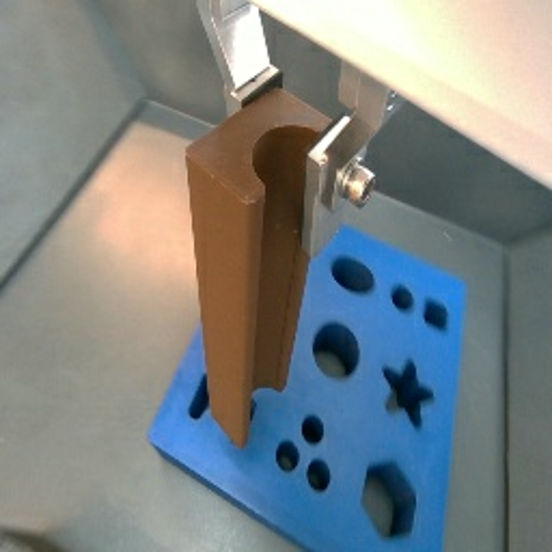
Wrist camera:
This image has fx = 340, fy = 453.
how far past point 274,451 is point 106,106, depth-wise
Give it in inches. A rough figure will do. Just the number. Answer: 8
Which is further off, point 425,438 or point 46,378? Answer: point 46,378
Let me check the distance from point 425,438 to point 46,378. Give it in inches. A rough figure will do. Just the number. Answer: 14
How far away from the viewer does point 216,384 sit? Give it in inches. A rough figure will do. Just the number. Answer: 7
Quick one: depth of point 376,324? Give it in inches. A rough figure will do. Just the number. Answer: 12
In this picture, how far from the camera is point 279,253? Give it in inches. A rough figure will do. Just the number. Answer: 6
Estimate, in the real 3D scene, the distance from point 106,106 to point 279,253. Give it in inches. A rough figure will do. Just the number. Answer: 17
